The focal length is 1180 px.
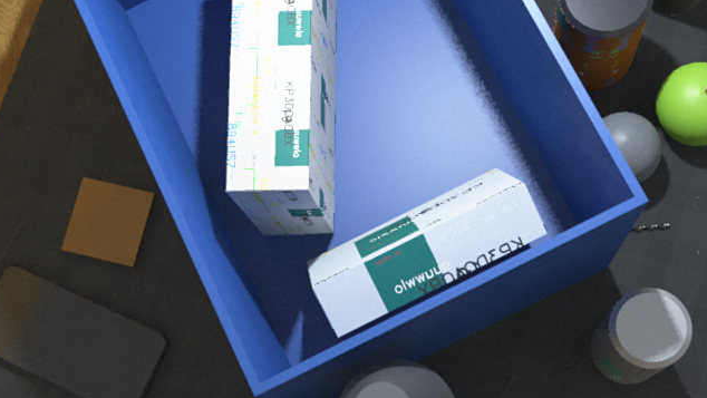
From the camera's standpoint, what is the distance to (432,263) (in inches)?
32.52

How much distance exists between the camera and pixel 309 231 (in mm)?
925

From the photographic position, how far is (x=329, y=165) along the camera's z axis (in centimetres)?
91.3

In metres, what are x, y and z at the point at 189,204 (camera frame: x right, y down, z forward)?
(-0.109, 0.004, 0.781)

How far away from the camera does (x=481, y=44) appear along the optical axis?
0.946 metres

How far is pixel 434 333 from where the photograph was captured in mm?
806

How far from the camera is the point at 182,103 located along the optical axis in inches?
38.39

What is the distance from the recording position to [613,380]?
88.4cm

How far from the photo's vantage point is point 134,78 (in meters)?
0.825

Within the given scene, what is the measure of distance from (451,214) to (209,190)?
0.221 meters

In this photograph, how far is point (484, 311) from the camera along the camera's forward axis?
2.690ft

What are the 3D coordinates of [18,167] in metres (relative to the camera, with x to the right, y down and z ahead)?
(-0.279, -0.026, 0.980)

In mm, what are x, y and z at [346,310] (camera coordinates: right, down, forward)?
(-5, 78, 826)
